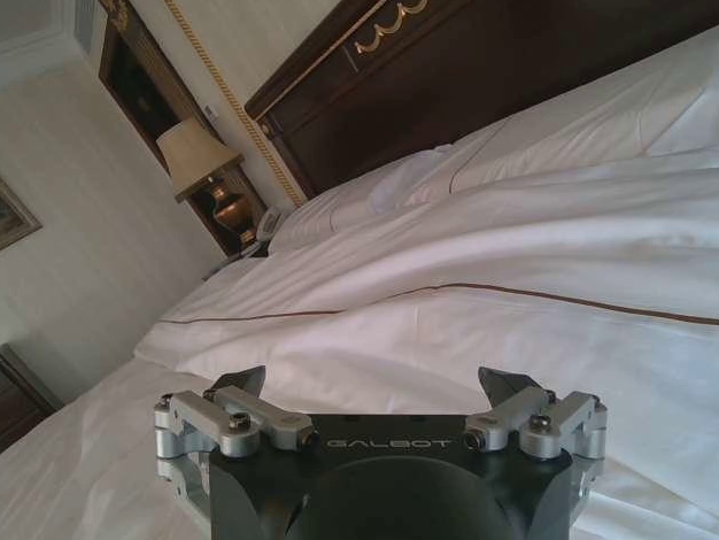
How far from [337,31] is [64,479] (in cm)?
142.2

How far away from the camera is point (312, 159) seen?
6.627 ft

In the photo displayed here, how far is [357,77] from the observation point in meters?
1.550

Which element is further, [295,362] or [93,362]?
[93,362]

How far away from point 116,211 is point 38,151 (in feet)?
2.064

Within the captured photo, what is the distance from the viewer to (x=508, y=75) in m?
1.187

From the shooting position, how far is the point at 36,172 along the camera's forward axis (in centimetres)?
306.8

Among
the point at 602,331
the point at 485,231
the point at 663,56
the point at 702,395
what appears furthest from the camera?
the point at 663,56

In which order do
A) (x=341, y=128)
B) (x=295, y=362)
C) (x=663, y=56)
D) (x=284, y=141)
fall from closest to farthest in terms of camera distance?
(x=295, y=362) < (x=663, y=56) < (x=341, y=128) < (x=284, y=141)

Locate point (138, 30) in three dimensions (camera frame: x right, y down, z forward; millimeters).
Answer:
(-1209, -1311, 2426)

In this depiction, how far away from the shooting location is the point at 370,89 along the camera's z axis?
1540 millimetres

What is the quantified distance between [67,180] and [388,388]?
3.539 metres

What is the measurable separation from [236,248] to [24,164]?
1.547 meters

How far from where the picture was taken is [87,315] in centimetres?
317.9

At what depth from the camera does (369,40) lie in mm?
1425

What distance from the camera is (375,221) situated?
78.2 centimetres

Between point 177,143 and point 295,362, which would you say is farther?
point 177,143

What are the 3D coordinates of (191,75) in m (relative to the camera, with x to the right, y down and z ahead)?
(-0.900, -1.043, 2.383)

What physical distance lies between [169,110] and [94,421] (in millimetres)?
2921

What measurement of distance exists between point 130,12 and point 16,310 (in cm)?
205.8

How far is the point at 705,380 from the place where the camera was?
27.7cm

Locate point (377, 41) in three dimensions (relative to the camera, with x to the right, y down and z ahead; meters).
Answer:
(0.056, -0.715, 1.407)

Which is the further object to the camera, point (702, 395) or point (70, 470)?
point (70, 470)
